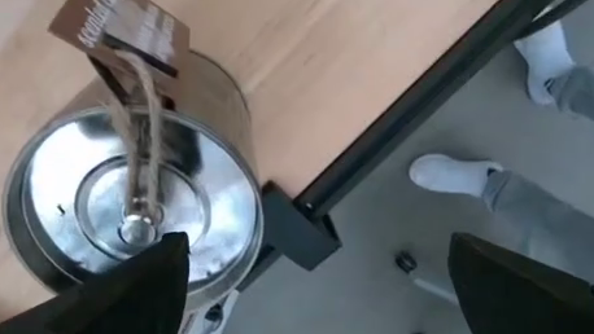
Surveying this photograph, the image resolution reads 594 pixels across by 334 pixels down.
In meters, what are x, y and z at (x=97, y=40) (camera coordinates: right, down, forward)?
(-0.051, -0.032, 0.107)

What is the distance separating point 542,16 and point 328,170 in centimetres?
12.8

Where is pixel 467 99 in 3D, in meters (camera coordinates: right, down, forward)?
(0.412, -0.164, 1.032)

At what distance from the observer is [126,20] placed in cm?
12.2

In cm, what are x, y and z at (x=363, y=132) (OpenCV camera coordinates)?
(3.5, -1.8, 22.6)

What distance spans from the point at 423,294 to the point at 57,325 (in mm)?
1462

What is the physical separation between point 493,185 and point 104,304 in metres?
1.073

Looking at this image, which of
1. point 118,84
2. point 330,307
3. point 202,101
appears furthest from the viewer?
point 330,307

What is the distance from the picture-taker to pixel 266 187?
0.745 ft

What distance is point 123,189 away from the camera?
0.407ft

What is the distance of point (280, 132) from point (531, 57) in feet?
3.064

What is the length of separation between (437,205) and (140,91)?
120.5 cm

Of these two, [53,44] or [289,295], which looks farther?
[289,295]

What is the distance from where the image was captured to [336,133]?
0.222 metres

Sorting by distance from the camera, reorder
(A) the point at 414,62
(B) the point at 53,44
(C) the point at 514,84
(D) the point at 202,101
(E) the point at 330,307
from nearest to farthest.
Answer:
(D) the point at 202,101 < (B) the point at 53,44 < (A) the point at 414,62 < (C) the point at 514,84 < (E) the point at 330,307

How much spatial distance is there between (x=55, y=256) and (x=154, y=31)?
78 mm

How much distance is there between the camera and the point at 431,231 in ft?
4.156

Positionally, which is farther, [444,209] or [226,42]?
[444,209]

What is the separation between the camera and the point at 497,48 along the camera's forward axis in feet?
0.696

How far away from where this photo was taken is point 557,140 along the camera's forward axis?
3.663 feet

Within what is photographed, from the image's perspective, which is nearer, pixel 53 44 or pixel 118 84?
pixel 118 84

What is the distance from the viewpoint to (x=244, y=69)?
0.655 ft

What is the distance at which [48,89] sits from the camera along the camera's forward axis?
0.620 feet
